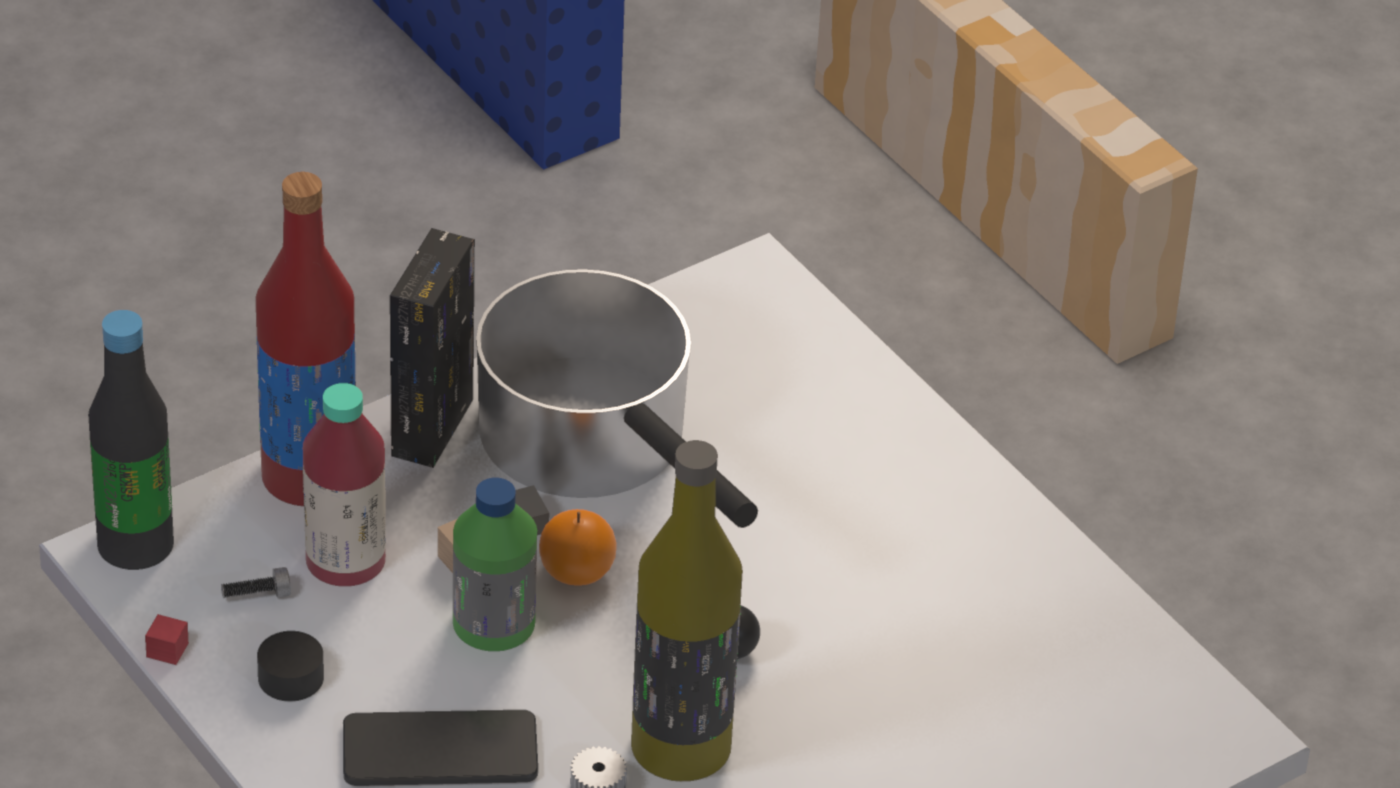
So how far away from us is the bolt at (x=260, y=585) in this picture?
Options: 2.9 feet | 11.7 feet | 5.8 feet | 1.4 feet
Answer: 11.7 feet
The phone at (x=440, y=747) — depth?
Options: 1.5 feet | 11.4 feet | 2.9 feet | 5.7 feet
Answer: 11.4 feet
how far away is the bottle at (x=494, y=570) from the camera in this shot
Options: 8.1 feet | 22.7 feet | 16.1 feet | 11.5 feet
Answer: 11.5 feet
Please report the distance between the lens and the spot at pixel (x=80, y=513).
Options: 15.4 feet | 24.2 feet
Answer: 15.4 feet
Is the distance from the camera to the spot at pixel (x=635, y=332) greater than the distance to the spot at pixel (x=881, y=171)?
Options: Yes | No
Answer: No
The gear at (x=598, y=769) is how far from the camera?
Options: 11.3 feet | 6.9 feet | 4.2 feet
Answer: 11.3 feet
